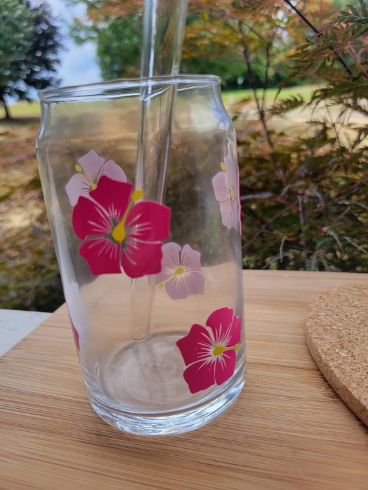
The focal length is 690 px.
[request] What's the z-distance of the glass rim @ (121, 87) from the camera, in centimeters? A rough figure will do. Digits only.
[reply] 24
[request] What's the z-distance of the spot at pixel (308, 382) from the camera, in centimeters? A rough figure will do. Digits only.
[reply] 29
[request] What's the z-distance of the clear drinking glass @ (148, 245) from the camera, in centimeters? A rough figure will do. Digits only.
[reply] 24
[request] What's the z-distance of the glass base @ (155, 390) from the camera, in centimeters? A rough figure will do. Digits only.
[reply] 26
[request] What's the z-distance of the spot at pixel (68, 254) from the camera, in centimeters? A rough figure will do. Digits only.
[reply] 26
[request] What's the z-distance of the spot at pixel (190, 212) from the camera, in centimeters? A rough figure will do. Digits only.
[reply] 25
